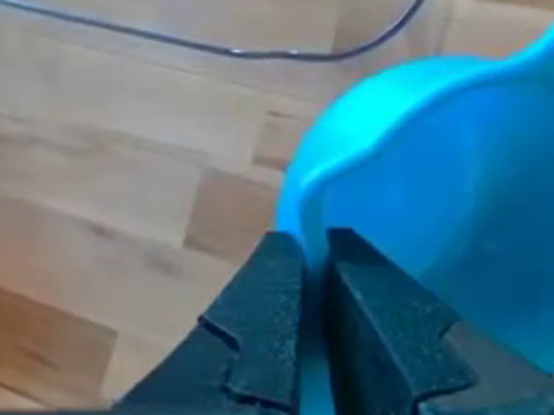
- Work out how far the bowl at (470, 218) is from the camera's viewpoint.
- 13.7 cm, roughly.
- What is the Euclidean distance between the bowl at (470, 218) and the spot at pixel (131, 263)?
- Straight line: 21.7 cm.
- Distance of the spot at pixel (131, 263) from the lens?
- About 32.6 cm from the camera.
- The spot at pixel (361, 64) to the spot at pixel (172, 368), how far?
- Roughly 25.7 cm in a straight line.
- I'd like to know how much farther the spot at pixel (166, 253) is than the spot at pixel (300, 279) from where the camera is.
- It's 23.4 cm farther away.
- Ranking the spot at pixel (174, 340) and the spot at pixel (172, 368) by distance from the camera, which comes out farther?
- My answer is the spot at pixel (174, 340).
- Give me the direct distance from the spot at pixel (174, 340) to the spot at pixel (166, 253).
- About 3.8 cm apart.
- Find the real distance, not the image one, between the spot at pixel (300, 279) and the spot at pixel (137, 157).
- Best guess: 25.6 cm.
